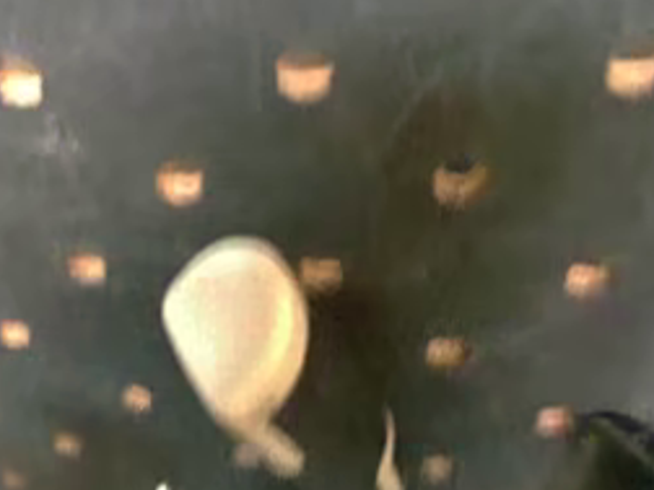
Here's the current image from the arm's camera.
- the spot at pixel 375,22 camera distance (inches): 2.6
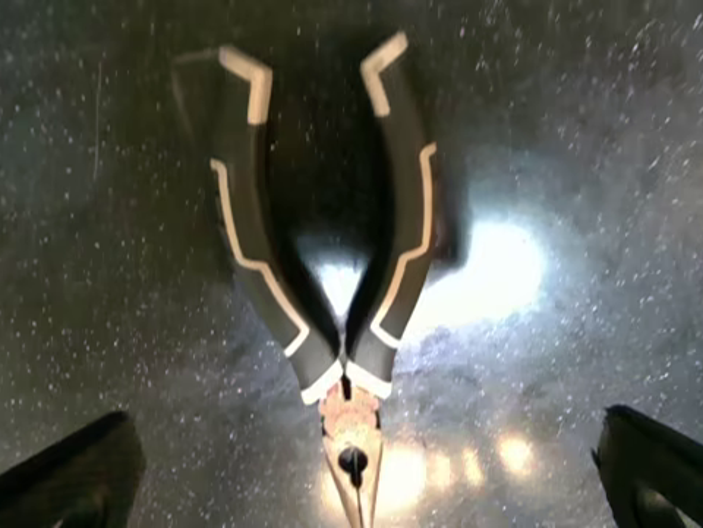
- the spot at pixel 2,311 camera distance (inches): 5.5
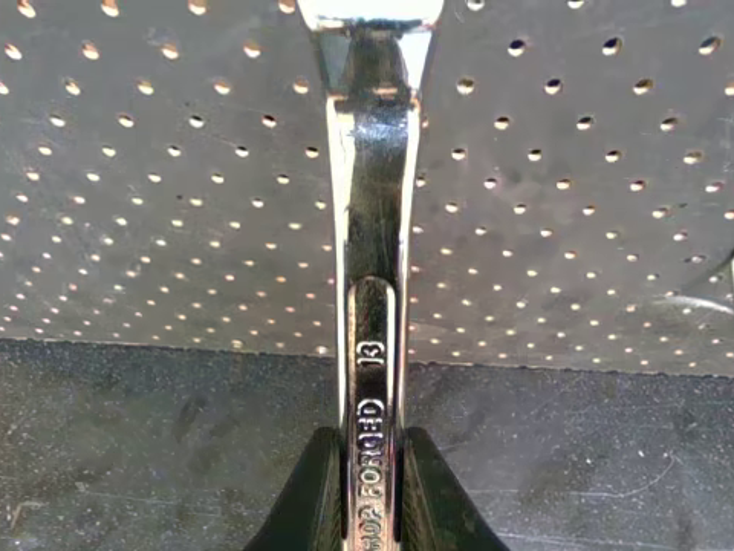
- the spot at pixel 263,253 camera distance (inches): 8.9
